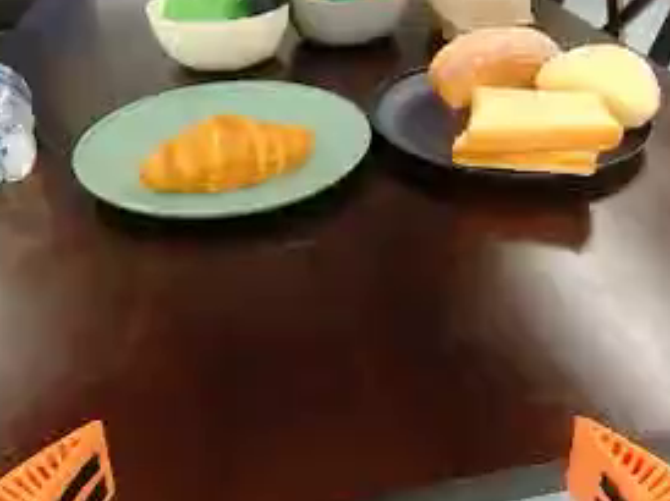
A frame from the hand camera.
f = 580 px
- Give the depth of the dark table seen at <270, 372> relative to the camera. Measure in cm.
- approx. 32.1 cm
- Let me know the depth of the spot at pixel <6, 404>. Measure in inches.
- approx. 12.0 in
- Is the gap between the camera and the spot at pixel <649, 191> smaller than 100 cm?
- yes
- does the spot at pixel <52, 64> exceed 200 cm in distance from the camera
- no
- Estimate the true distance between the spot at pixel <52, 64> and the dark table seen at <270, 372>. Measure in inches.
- approx. 22.9 in
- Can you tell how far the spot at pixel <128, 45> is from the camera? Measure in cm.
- approx. 77.9 cm
